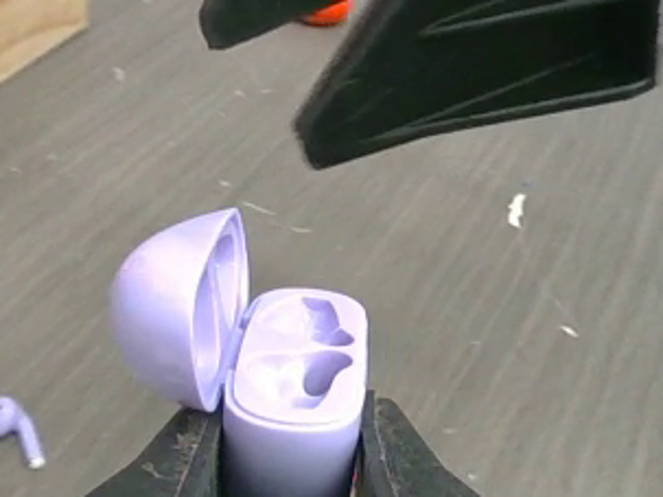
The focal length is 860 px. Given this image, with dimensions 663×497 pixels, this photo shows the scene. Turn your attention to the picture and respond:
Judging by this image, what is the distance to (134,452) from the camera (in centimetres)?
33.1

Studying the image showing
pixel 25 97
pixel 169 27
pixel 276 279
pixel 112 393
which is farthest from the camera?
pixel 169 27

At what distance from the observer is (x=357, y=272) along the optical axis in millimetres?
432

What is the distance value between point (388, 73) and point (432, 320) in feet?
0.81

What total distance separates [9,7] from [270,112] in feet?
0.51

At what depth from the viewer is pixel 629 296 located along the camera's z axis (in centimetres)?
46.0

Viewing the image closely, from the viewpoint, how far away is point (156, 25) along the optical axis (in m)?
0.56

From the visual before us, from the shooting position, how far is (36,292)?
1.248ft

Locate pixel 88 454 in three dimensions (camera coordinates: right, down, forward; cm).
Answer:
(-9.5, 8.0, 32.6)

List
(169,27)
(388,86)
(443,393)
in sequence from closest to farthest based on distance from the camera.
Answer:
(388,86), (443,393), (169,27)

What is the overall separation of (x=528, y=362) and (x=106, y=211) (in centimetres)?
22.0

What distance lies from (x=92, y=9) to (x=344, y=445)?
50.6 centimetres

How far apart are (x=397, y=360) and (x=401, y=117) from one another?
0.22 meters

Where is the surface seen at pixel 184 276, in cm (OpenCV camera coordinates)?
(-2.1, 0.4, 12.0)

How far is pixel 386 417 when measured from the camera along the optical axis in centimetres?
12.8

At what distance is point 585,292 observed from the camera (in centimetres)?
45.6

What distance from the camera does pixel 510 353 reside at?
412mm

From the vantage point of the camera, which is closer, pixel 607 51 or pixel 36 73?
pixel 607 51

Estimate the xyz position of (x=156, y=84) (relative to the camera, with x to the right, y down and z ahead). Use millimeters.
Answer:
(-105, -97, 516)

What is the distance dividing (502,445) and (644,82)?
0.698 ft

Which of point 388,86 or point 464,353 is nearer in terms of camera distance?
point 388,86

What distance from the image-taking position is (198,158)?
1.553 ft

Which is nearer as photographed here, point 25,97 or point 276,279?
point 276,279
